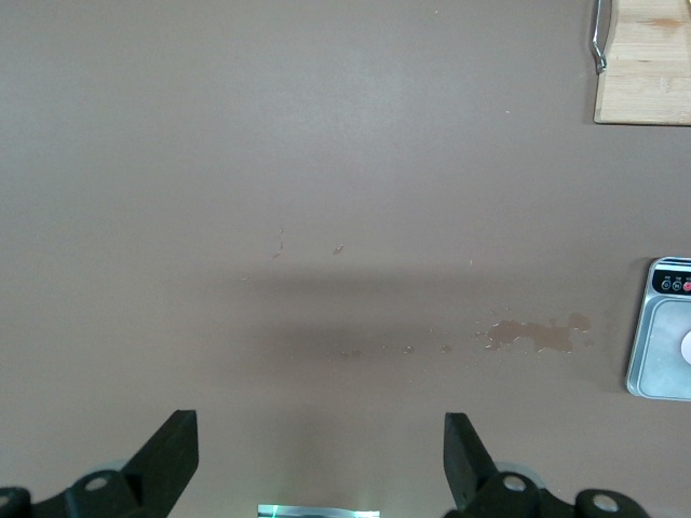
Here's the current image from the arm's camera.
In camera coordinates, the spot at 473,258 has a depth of 58.1 centimetres.
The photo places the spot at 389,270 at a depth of 58.7 centimetres.
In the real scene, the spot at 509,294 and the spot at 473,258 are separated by 7.4 centimetres, point to point.
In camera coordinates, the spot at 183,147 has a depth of 55.8 centimetres.
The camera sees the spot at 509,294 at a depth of 59.0 centimetres.
